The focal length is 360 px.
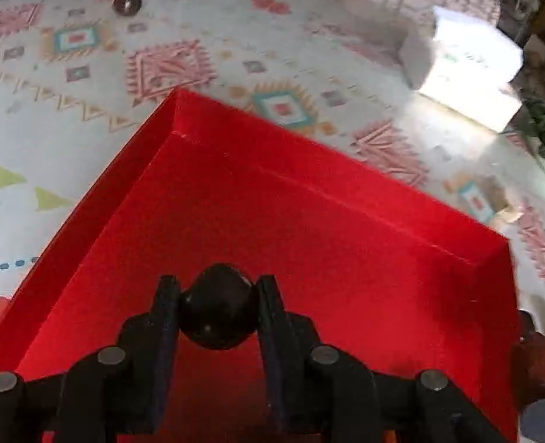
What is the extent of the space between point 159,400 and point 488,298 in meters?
0.204

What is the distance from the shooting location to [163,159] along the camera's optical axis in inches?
7.36

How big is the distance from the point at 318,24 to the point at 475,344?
357mm

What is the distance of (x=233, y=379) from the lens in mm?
137

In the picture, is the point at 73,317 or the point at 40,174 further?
the point at 40,174

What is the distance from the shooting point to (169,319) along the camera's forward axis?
0.092 meters

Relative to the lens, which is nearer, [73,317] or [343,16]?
[73,317]

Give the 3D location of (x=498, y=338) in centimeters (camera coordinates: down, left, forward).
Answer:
(6.9, -13.3, 17.2)

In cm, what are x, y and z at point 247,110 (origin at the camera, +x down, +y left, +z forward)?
(-7.6, 1.6, 23.8)

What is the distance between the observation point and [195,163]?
0.630 ft

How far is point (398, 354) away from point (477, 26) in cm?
34.0

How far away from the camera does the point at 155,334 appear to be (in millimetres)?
85

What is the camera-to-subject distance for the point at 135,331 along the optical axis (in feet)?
0.280

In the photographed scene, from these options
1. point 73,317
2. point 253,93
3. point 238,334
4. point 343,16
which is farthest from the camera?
point 343,16

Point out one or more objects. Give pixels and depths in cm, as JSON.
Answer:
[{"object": "dark round fruit", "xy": [218, 313], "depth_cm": 9.8}, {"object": "bench", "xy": [14, 78], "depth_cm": 19.0}, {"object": "red box", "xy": [337, 219], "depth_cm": 20.2}]

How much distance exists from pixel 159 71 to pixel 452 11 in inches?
12.15

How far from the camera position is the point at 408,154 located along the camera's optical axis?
271 millimetres

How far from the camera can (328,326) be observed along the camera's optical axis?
0.164 meters
